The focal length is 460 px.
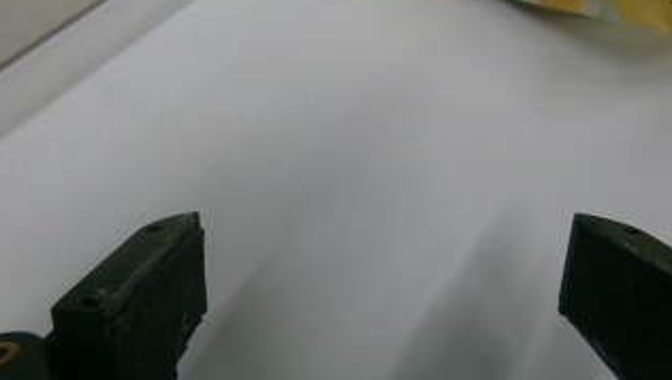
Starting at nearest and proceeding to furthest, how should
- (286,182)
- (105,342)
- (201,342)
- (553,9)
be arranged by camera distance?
(105,342) → (201,342) → (286,182) → (553,9)

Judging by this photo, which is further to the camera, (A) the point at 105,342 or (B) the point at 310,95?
(B) the point at 310,95

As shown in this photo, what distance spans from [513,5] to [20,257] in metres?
0.17

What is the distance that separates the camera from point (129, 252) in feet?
0.25

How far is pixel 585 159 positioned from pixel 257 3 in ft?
0.39

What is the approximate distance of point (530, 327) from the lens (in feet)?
0.38

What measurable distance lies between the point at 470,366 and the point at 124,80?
5.05 inches

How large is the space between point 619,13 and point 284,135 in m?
0.11

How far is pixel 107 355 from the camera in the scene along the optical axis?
6.1 cm

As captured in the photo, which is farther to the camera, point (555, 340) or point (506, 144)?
point (506, 144)

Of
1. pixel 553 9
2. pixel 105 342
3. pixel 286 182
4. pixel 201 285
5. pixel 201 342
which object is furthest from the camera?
pixel 553 9

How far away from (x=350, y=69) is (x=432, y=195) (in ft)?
0.16

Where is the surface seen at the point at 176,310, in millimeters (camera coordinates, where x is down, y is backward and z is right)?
(21, -79, -27)

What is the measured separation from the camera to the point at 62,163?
0.426 feet

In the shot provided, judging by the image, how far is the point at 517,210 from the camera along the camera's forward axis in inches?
5.19

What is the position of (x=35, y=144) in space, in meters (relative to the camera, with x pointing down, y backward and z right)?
(-0.013, -0.132, -0.085)

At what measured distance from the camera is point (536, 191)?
0.443ft

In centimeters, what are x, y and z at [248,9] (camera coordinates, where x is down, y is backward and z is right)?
(-6.1, -15.9, -2.9)

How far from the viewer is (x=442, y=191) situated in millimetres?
133

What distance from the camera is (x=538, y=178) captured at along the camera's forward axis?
137 mm

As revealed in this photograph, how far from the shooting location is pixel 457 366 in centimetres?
11.2

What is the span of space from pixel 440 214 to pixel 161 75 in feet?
0.31
